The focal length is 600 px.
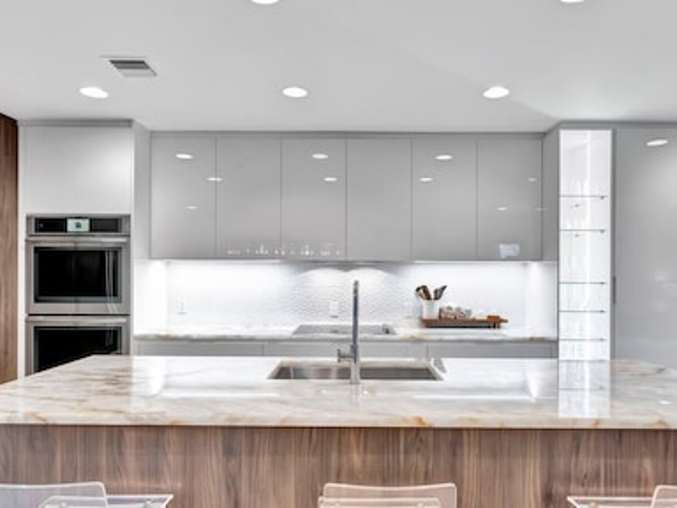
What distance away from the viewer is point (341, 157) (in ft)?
14.4

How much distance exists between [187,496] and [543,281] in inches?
125

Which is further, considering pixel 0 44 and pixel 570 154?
pixel 570 154

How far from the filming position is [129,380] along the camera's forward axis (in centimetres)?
227

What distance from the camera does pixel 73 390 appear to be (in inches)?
82.0

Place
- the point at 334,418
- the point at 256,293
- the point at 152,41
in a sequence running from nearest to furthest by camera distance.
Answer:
the point at 334,418 < the point at 152,41 < the point at 256,293

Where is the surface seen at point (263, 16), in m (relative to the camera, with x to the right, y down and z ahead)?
(-0.30, -0.96, 2.49)

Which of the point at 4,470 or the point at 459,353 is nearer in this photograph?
the point at 4,470

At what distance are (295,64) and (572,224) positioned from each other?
2267mm

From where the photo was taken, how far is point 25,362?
4076 millimetres

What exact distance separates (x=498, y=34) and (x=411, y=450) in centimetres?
177

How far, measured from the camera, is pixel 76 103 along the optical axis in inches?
148

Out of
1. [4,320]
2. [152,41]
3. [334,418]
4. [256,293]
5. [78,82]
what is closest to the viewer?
[334,418]

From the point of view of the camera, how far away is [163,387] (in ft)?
6.96

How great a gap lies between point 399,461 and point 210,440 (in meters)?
0.63

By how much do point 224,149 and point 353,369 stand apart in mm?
2574

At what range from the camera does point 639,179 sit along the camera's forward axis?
400 centimetres

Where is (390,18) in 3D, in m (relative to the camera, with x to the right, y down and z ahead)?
(0.21, -0.95, 2.47)

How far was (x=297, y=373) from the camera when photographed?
276 centimetres

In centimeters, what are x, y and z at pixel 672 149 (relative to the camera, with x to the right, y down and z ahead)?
(224, -70, 399)

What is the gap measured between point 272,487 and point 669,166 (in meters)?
3.43

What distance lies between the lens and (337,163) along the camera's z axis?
440cm

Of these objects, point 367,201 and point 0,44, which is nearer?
point 0,44
